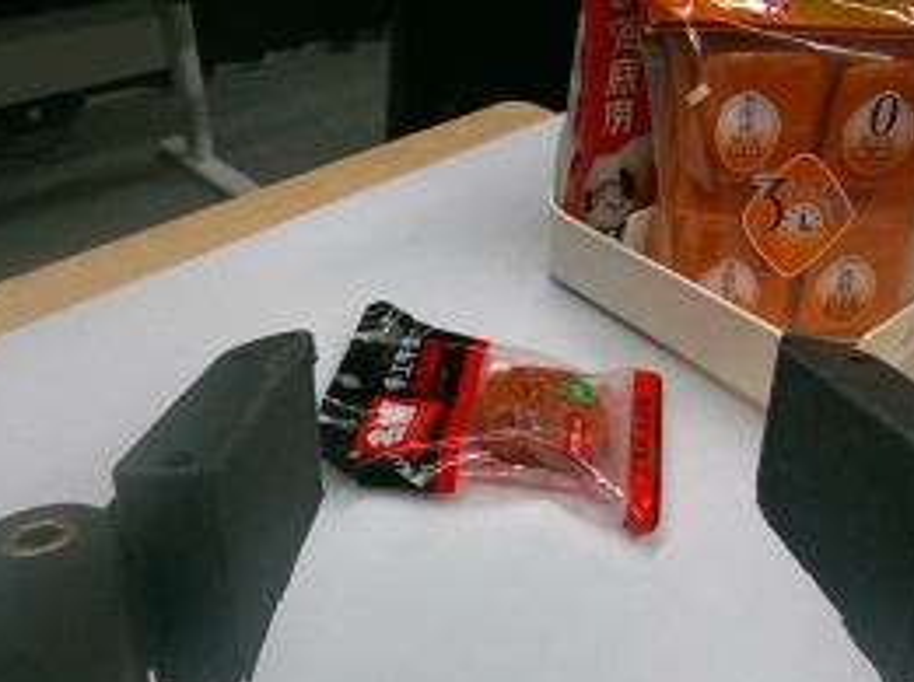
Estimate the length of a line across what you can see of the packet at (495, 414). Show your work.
Actual size ≈ 15.4 cm
Edge pixels: (332, 385), (659, 444)
Size in the image = √((659 - 332)² + (444 - 385)²) = 332 px
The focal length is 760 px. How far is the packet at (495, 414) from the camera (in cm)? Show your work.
Depth = focal length · actual size / size in the image = 760 · 15.4 / 332 = 35.3 cm
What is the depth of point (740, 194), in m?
0.376
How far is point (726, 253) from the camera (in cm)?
38.7
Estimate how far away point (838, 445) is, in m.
0.089
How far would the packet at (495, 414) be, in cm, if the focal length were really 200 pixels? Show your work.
Depth = focal length · actual size / size in the image = 200 · 15.4 / 332 = 9.3 cm
